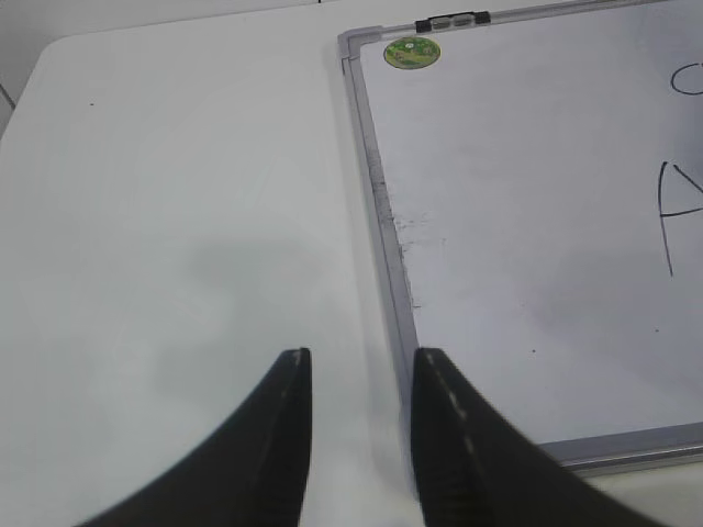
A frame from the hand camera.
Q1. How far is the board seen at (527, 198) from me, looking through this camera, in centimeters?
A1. ~40.9 cm

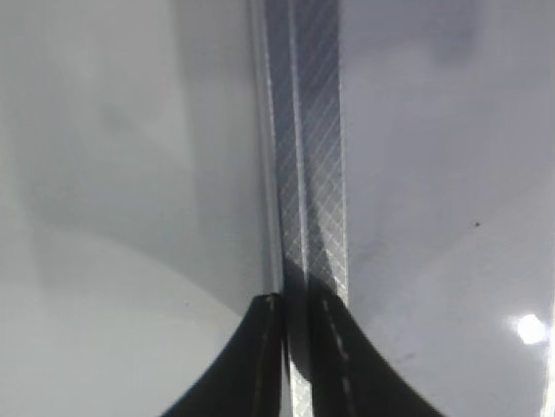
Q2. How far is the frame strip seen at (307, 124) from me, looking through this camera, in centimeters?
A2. ~11.5 cm

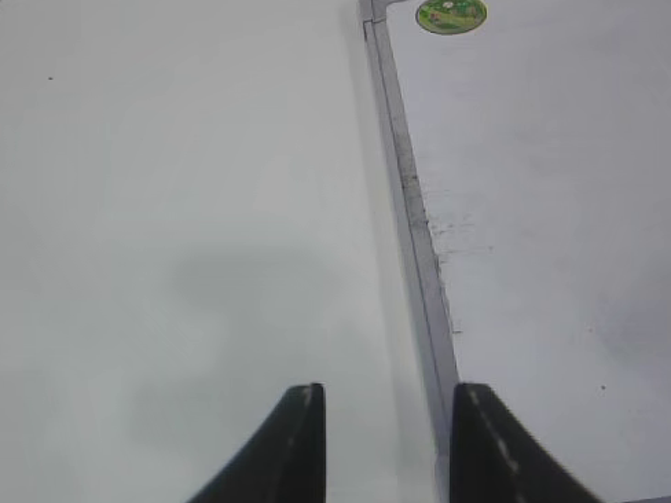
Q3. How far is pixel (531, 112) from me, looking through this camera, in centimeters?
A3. ~45.1 cm

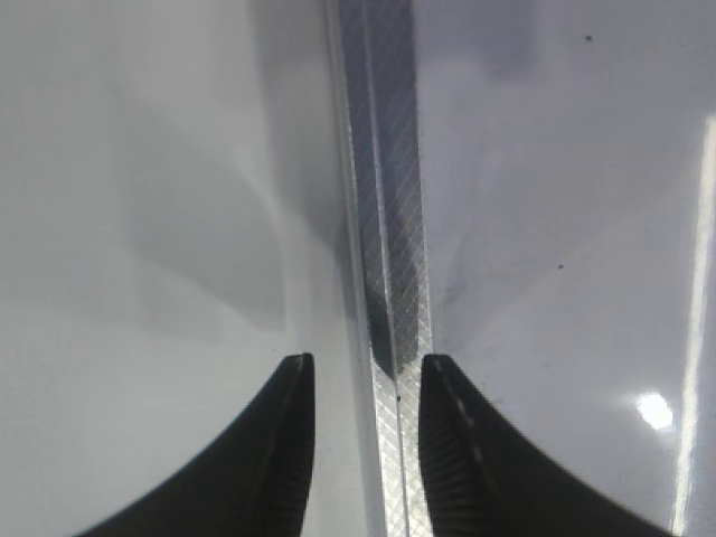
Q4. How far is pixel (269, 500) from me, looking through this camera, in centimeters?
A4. ~6.9 cm

